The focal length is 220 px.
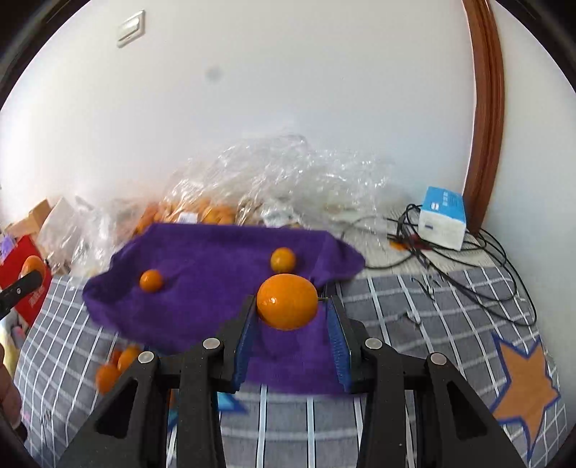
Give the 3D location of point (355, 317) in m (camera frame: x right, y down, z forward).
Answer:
(0.072, 0.083, 0.236)

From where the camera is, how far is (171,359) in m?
0.069

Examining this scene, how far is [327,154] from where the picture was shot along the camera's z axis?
352 mm

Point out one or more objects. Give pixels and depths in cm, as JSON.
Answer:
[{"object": "purple towel", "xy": [201, 288], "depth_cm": 27.8}, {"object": "smaller orange", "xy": [287, 291], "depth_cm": 10.7}]

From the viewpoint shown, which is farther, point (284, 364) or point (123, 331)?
point (123, 331)

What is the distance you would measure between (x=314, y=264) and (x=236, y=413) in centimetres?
20.7

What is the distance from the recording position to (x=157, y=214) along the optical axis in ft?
1.359

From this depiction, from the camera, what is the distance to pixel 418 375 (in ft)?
0.198

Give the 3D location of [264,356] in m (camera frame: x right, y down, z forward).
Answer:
(-0.028, 0.111, 0.200)

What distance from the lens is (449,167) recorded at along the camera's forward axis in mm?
398

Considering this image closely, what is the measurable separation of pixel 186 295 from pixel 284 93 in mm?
386

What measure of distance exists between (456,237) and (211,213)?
1.430ft

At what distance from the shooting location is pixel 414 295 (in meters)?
0.244

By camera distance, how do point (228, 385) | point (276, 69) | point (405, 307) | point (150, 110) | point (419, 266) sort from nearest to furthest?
1. point (228, 385)
2. point (405, 307)
3. point (419, 266)
4. point (276, 69)
5. point (150, 110)

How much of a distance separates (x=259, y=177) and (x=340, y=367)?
380 millimetres

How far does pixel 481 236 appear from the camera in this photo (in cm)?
36.4

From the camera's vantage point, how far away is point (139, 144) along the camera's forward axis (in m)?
0.403

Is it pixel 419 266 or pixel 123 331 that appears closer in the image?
pixel 123 331
